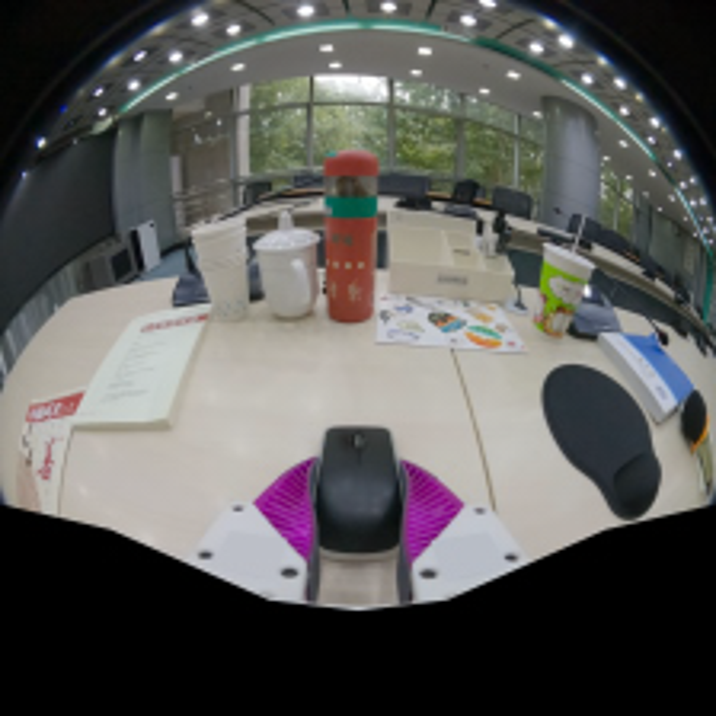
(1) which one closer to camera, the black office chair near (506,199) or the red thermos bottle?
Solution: The red thermos bottle, by the look of it.
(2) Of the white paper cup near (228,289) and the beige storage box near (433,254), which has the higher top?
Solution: It's the beige storage box.
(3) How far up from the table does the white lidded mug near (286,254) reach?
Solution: It's 12.1 cm tall.
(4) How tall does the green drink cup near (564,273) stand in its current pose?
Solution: I'd say 13.3 cm.
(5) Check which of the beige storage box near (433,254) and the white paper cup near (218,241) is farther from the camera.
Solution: The beige storage box lies farther out.
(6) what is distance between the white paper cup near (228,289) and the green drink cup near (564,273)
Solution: About 46.2 cm apart.
